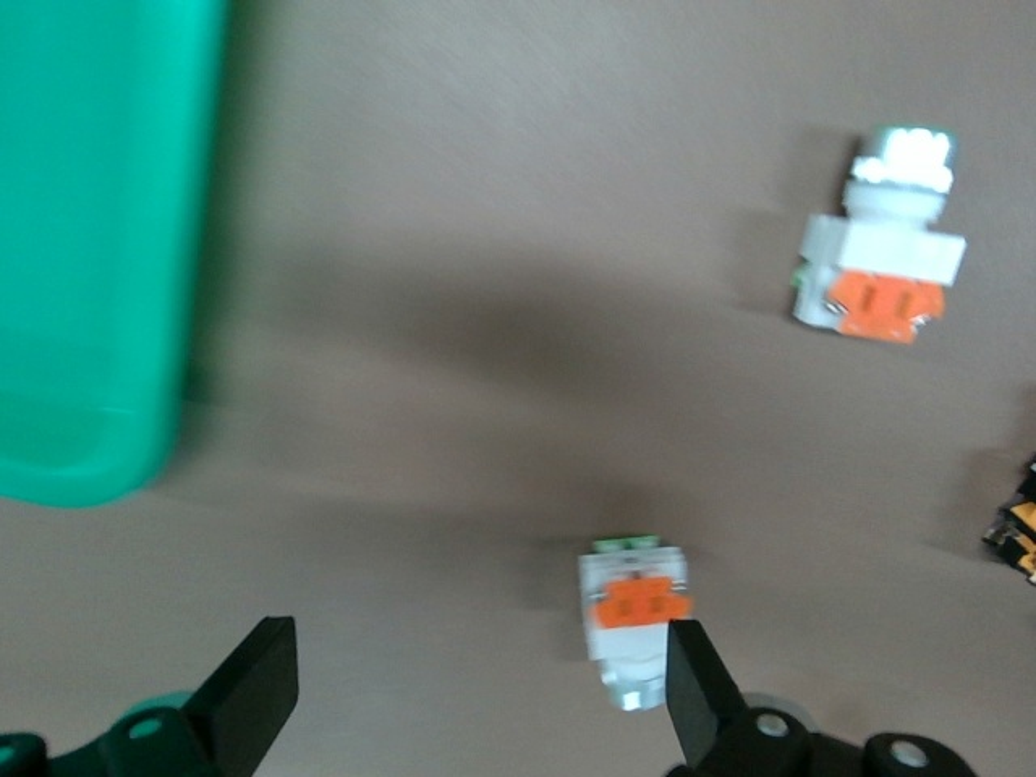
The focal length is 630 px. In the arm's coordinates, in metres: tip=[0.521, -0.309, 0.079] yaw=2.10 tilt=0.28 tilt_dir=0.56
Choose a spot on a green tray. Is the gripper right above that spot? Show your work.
Green tray: pixel (106, 80)
Where the gripper would land: (493, 479)
Error right in the picture ≈ -0.115 m
Error up in the picture ≈ 0.142 m
Picture right, in the arm's axes = (cos(yaw), sin(yaw)) = (cos(2.10), sin(2.10)) = (-0.505, 0.863)
Picture up, in the arm's axes = (-sin(yaw), cos(yaw)) = (-0.863, -0.505)
Move = error right × picture right + error up × picture up = -0.115 × (-0.505, 0.863) + 0.142 × (-0.863, -0.505) = (-0.064, -0.171) m
Goal = tip + move = (0.521, -0.309) + (-0.064, -0.171) = (0.457, -0.480) m
Distance to move = √((-0.064)² + (-0.171)²) = 0.183 m
Lined up (within 0.02 m)? 0.183 ≥ 0.02, so no
